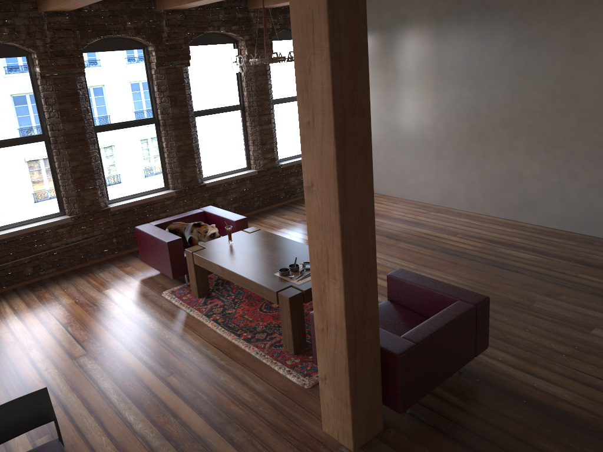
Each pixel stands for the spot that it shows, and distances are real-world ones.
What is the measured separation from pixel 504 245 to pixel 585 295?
4.72 ft

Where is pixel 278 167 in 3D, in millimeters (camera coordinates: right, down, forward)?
(-387, -573, 8675)

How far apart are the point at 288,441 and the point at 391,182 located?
5.86 m

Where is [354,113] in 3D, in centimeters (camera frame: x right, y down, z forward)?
(29, -48, 282)

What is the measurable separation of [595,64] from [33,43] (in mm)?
6453

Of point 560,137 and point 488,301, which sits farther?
point 560,137

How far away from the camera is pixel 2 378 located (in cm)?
445

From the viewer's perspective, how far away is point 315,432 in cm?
353

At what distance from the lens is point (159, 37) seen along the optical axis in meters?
6.94

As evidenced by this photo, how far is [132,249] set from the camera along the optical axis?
7217 mm

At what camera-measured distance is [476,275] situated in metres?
5.66

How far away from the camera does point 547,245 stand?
20.7 feet

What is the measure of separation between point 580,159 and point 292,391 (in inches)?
183

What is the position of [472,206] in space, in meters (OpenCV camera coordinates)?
(2.52, 0.06, 7.68)

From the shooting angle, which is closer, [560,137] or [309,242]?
[309,242]

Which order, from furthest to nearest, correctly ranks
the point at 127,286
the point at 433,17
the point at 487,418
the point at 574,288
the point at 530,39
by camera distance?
the point at 433,17
the point at 530,39
the point at 127,286
the point at 574,288
the point at 487,418

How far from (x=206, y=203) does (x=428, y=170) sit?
3.46 meters

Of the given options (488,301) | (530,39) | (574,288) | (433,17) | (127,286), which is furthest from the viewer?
(433,17)

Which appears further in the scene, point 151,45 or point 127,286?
point 151,45

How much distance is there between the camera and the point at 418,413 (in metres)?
3.63

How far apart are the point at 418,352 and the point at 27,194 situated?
5200 millimetres

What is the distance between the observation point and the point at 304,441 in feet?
11.4

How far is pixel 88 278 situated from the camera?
6403 mm
